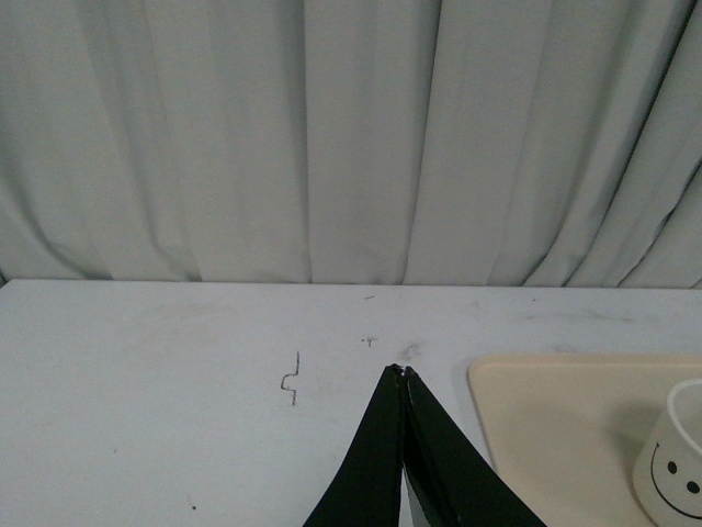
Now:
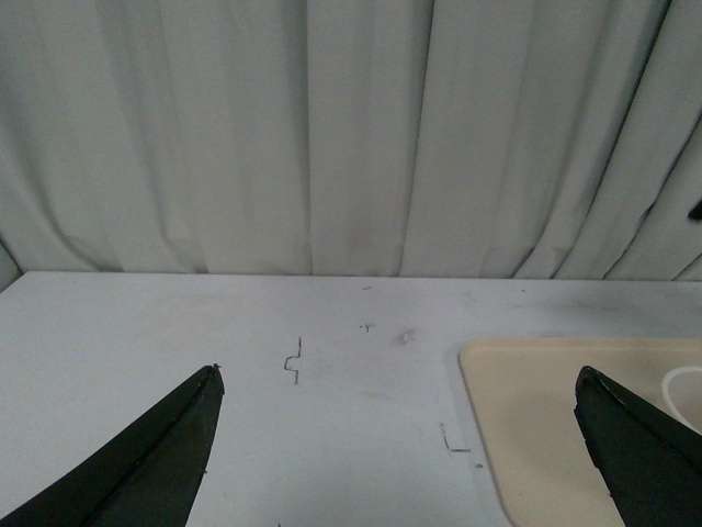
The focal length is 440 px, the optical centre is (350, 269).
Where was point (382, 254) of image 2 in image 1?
[385, 261]
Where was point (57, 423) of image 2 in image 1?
[35, 450]
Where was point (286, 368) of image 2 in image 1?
[283, 387]
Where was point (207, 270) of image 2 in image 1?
[201, 278]
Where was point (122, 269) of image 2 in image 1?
[111, 277]
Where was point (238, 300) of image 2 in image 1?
[233, 310]
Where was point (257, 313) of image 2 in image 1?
[252, 325]
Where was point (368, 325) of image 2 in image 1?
[370, 339]
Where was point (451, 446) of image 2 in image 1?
hidden
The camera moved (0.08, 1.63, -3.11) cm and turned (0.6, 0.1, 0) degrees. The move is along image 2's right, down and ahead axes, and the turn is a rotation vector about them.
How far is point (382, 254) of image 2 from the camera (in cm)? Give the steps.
Match in image 1: (385, 261)
Lens distortion: small
Without the rotation = (385, 261) rotated by (-0.6, -0.1, 0) degrees = (384, 266)
Shift in y = 266 - 254 = 12 px
Pixels from centre = 266 - 269 = -3 px
Depth = (focal length · move down - pixels from centre · move ahead) / shift = (440 · 1.63 - (-3) · (-3.11)) / 12 = (717.2 - 9.33) / 12 = 707.87 / 12 = 59.0 cm
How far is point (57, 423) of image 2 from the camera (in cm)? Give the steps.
Match in image 1: (35, 450)
Lens distortion: small
Without the rotation = (35, 450) rotated by (-0.6, -0.1, 0) degrees = (32, 456)
Shift in y = 456 - 423 = 33 px
Pixels from centre = 456 - 269 = 187 px
Depth = (focal length · move down - pixels from centre · move ahead) / shift = (440 · 1.63 - 187 · (-3.11)) / 33 = (717.2 - (-581.57)) / 33 = 1298.77 / 33 = 39.4 cm
